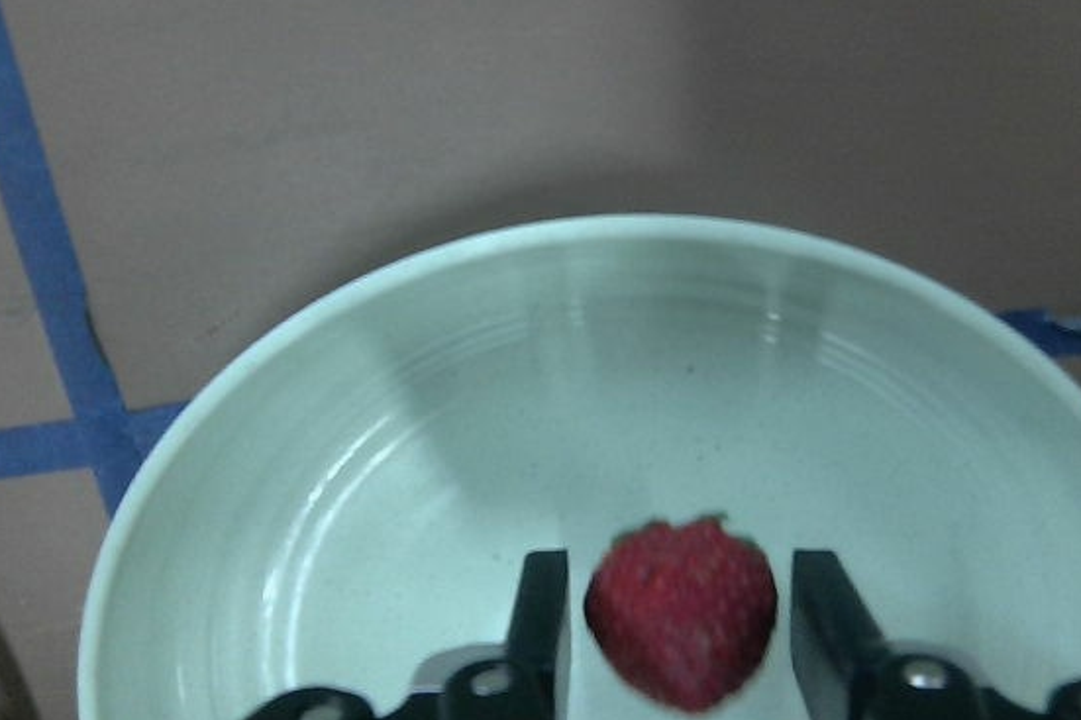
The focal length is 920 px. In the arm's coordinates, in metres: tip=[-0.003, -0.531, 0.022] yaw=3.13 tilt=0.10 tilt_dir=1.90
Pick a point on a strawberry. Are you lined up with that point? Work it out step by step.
Strawberry: at (681, 611)
Where the gripper would land: (684, 604)
Error right in the image ~ -0.001 m
Error up in the image ~ 0.008 m
Image right, in the arm's axes = (cos(yaw), sin(yaw)) = (cos(3.13), sin(3.13)) = (-1.000, 0.012)
Image up, in the arm's axes = (-sin(yaw), cos(yaw)) = (-0.012, -1.000)
Move = error right * image right + error up * image up = -0.001 * (-1.000, 0.012) + 0.008 * (-0.012, -1.000) = (0.001, -0.008) m
Target = tip + move = (-0.003, -0.531) + (0.001, -0.008) = (-0.002, -0.539) m
Distance to move = sqrt(0.001**2 + (-0.008)**2) = 0.008 m
Lined up (within 0.02 m)? 0.008 < 0.02, so yes
